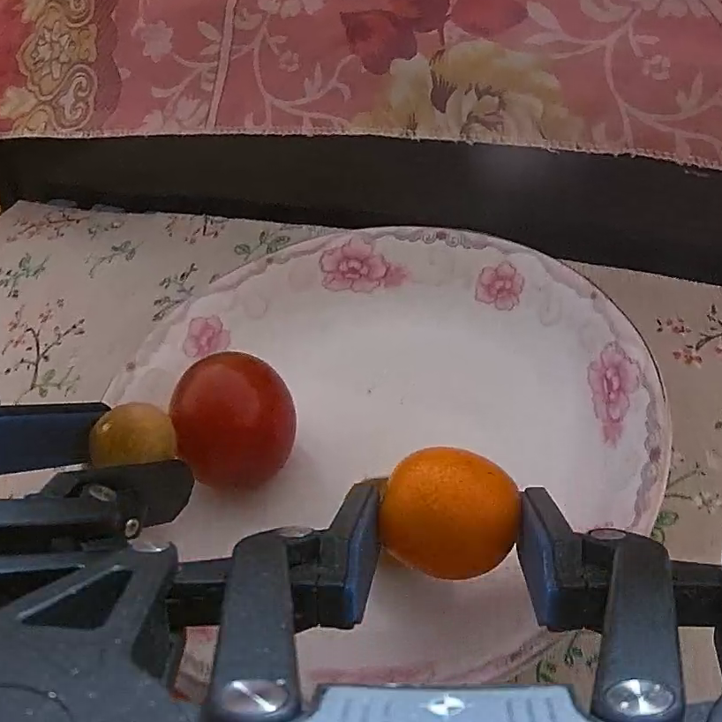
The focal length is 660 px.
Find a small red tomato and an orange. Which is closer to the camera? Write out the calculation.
Small red tomato: at (229, 407), depth ≈ 18.3 cm
Orange: at (450, 510), depth ≈ 13.0 cm
Compare the depths: 13.0 < 18.3
Answer: orange
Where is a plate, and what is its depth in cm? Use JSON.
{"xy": [406, 339], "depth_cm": 24.2}
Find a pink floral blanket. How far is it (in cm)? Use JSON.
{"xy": [440, 1], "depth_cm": 23.9}
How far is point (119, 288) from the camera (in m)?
0.297
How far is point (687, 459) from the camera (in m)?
0.204
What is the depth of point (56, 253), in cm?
32.5
